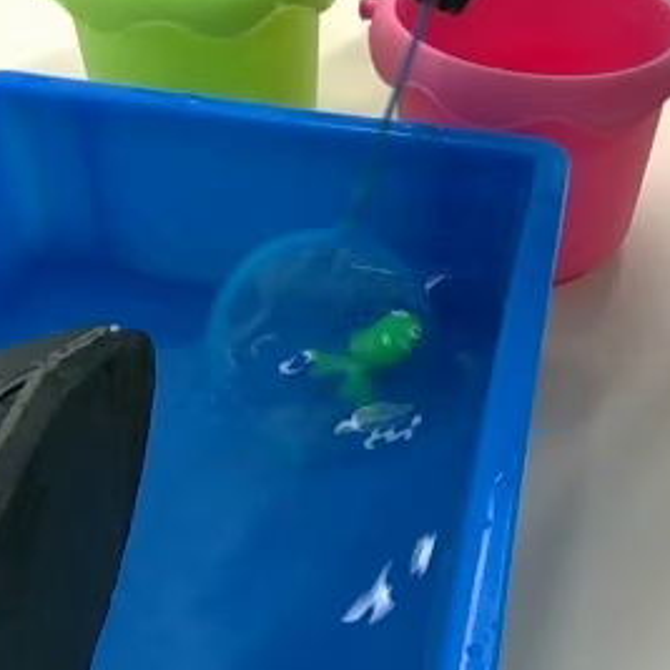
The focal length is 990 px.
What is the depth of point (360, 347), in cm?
29.6
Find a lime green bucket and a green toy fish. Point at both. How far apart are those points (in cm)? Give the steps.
Lime green bucket: at (209, 8), depth ≈ 33.0 cm
Green toy fish: at (382, 345), depth ≈ 29.5 cm
Difference across the image ≈ 12.6 cm
Depth difference = 33.0 - 29.5 = 3.5 cm
Distance = sqrt(difference across the image^2 + depth difference^2) = sqrt(12.6^2 + 3.5^2) = 13.1 cm
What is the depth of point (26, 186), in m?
0.316
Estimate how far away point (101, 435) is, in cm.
8.3
